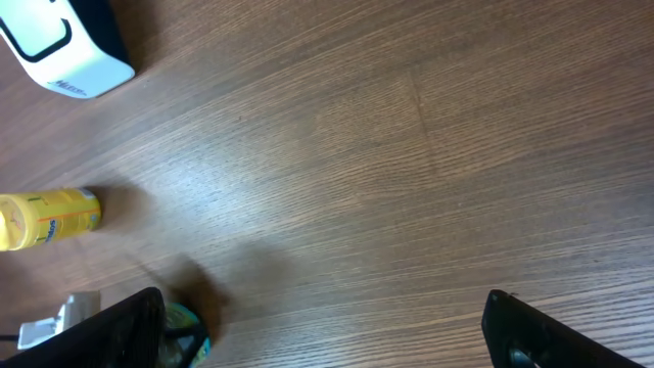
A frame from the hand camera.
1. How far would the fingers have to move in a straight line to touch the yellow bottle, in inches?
15.0 inches
